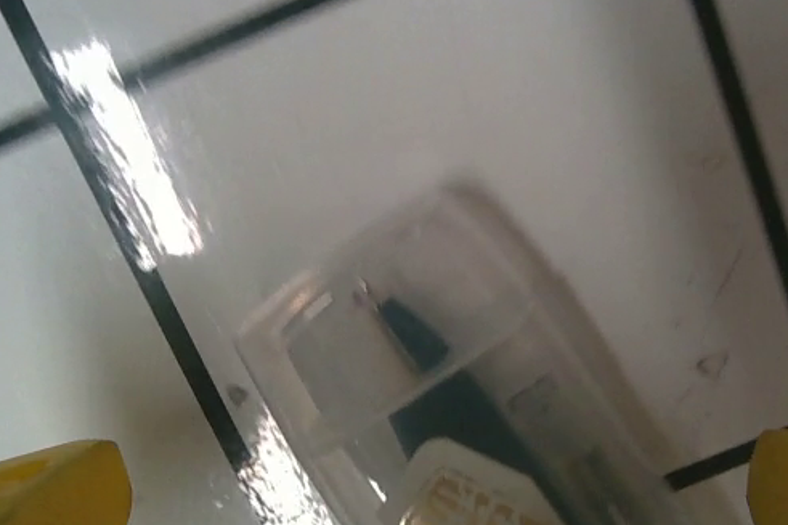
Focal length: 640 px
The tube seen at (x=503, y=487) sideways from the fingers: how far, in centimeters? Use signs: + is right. +1.1
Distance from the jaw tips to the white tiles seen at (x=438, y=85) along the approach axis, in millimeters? 34
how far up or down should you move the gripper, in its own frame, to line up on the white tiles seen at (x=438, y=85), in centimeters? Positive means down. -4.9
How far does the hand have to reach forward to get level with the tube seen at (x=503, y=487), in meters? 0.007
